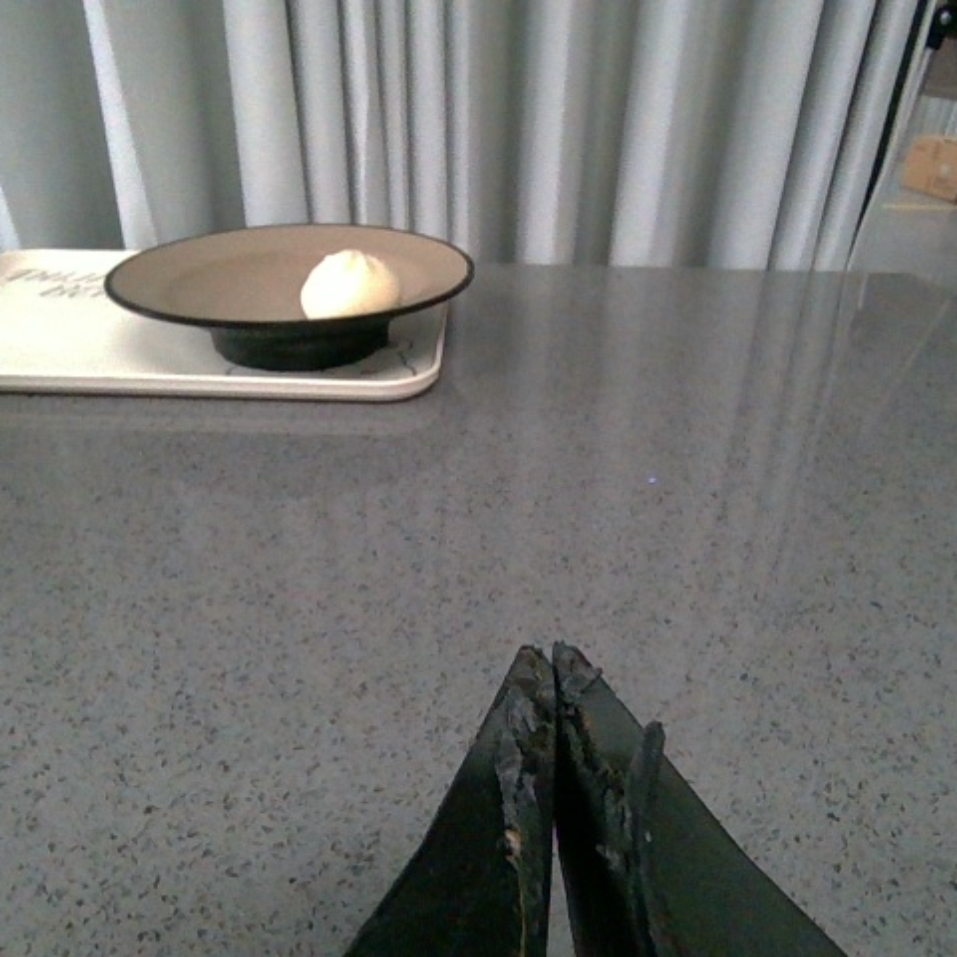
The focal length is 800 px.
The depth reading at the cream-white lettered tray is 56.0 centimeters.
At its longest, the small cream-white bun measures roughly 5.4 centimeters.
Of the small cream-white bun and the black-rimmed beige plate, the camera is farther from the black-rimmed beige plate.
